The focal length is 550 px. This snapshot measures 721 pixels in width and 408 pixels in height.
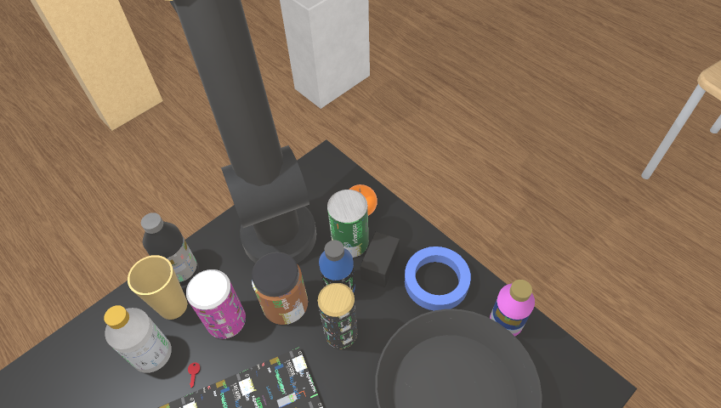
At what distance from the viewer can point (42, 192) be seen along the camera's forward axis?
199.7 centimetres

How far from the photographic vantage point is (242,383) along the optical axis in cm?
84.3

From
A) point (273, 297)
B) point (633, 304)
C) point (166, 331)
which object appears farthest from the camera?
point (633, 304)

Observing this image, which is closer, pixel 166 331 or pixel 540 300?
pixel 166 331

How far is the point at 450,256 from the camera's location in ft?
3.103

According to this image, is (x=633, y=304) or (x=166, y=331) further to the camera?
(x=633, y=304)

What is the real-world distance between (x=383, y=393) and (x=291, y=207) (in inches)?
12.40

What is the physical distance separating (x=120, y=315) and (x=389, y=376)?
1.315ft

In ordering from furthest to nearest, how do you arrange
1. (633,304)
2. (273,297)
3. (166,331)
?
(633,304) → (166,331) → (273,297)

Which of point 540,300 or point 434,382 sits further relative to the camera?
point 540,300

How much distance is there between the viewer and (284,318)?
882mm

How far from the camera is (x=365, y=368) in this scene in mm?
862

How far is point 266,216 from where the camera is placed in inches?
33.73

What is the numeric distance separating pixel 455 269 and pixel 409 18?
184.3cm

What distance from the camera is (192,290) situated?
0.814 metres

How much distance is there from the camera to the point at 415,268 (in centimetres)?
93.5

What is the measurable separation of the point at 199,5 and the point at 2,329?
1527mm

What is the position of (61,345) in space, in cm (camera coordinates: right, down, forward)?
(-48.9, 23.2, 89.9)

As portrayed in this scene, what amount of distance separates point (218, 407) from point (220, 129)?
16.30 inches

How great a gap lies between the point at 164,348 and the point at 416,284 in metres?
0.415

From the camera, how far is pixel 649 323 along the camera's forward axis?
164.2cm

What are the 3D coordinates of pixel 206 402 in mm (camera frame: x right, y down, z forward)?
(-233, 300, 829)

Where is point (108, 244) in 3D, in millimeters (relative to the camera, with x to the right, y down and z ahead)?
(-854, 137, 1860)
